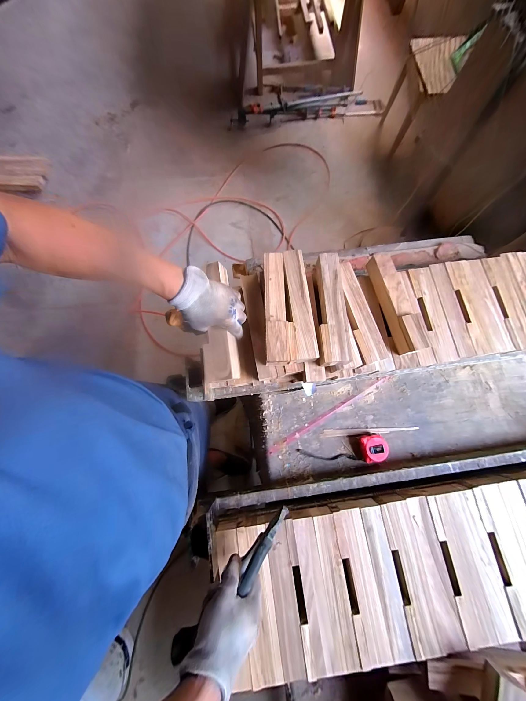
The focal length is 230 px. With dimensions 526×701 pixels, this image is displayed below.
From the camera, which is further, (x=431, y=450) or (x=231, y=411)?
(x=231, y=411)

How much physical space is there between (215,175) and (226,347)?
1837mm

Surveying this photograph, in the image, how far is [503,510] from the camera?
477 mm

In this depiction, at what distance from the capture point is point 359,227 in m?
1.598

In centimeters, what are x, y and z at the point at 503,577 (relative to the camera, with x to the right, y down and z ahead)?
(46.3, 43.8, 44.8)

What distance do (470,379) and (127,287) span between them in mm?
1709

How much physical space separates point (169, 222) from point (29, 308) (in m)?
1.040

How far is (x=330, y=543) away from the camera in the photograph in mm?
463

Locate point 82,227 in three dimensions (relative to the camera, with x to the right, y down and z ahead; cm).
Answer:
(-24.8, -16.9, 31.8)

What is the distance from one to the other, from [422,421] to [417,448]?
2.81 inches

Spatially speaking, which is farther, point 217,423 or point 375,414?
point 217,423

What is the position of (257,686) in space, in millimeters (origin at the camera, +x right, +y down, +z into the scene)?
(-9, 592, 410)

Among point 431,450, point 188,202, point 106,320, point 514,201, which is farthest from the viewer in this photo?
point 188,202

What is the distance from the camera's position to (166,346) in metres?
1.467

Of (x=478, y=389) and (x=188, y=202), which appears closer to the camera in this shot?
(x=478, y=389)

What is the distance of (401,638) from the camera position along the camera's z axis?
42.4 centimetres

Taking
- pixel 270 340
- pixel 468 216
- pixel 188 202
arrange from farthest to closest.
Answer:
pixel 188 202
pixel 468 216
pixel 270 340

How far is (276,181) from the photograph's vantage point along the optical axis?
1.705 meters

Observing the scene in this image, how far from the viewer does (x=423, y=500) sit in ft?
1.560

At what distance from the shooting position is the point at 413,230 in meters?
1.366

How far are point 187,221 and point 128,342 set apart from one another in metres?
0.916

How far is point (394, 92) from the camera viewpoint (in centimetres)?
170.6

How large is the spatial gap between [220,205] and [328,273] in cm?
149.0
